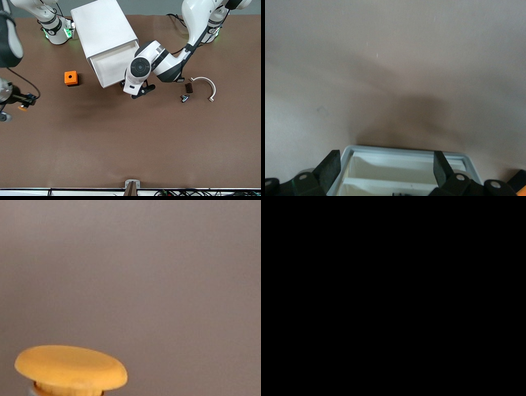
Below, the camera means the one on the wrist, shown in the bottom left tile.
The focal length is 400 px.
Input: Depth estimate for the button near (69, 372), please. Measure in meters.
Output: ~0.141 m
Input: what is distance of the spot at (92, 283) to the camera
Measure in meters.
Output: ~0.454 m
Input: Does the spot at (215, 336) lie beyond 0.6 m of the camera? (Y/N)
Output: N
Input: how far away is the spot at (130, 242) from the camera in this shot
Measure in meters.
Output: ~0.452 m
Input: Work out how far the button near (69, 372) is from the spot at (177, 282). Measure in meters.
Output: ~0.342 m
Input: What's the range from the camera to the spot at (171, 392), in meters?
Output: ~0.501 m
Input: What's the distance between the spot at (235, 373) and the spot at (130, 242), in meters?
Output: ~0.213 m
